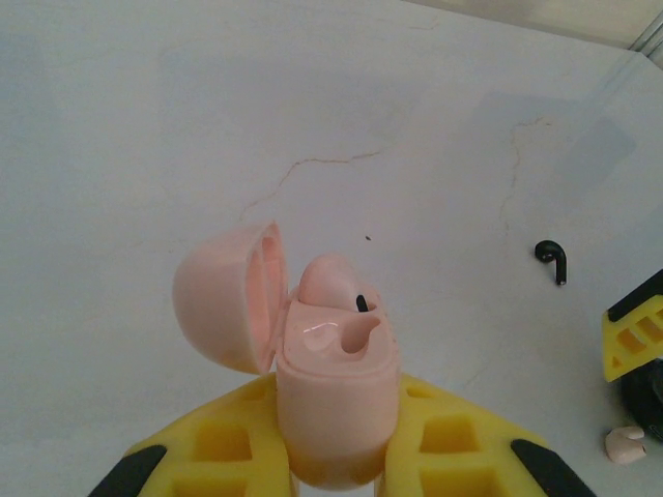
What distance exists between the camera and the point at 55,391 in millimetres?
152

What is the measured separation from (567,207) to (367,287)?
1.023 ft

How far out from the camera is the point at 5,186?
195mm

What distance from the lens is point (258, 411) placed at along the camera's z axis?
0.231ft

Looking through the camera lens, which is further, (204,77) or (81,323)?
(204,77)

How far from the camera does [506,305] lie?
24.8cm

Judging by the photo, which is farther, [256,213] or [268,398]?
[256,213]

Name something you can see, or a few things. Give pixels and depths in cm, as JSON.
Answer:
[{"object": "seated bud", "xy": [329, 282], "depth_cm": 8.3}, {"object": "pink case", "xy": [334, 399], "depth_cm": 5.8}, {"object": "black bud", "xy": [560, 261], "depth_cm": 27.4}]

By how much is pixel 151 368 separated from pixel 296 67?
265 millimetres

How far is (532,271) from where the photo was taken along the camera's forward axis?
0.27m

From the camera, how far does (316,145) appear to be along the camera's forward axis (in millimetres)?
284

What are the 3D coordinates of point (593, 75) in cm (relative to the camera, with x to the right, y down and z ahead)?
(35.8, -23.7, 55.3)

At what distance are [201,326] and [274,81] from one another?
0.29 m

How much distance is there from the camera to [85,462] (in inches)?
5.62

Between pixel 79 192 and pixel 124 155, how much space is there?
1.36 inches

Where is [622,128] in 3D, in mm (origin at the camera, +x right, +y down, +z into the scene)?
(338, -139, 471)

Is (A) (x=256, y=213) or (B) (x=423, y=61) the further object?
(B) (x=423, y=61)

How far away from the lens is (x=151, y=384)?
164 mm
